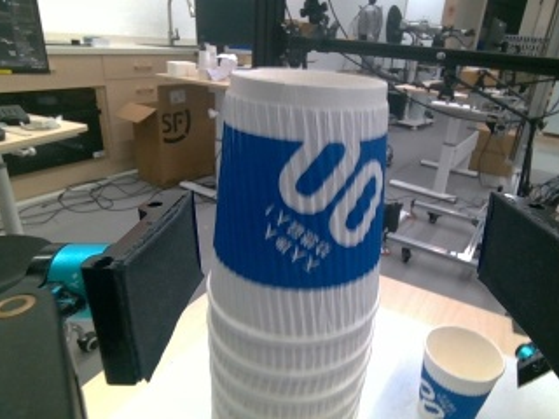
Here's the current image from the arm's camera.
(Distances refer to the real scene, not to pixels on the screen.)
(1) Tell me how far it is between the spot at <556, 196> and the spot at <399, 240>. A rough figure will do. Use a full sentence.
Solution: From the spot at <556, 196> to the spot at <399, 240> it is 1.5 metres.
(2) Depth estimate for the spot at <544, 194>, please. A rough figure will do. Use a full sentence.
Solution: The z-distance from the camera to the spot at <544, 194> is 2.5 metres.
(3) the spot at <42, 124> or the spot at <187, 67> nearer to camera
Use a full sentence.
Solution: Looking at the spot at <42, 124> and the spot at <187, 67>, what sits nearer the lens is the spot at <42, 124>.
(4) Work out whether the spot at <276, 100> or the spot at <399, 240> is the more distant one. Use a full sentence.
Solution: Between the spot at <276, 100> and the spot at <399, 240>, the object deeper in the scene is the spot at <399, 240>.
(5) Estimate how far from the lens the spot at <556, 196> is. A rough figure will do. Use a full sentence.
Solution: In camera coordinates, the spot at <556, 196> has a depth of 2.5 metres.
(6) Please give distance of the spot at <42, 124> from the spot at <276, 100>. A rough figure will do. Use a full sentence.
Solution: The real-world distance between the spot at <42, 124> and the spot at <276, 100> is approximately 1.5 metres.
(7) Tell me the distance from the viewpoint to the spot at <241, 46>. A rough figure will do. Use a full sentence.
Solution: In camera coordinates, the spot at <241, 46> has a depth of 2.8 metres.
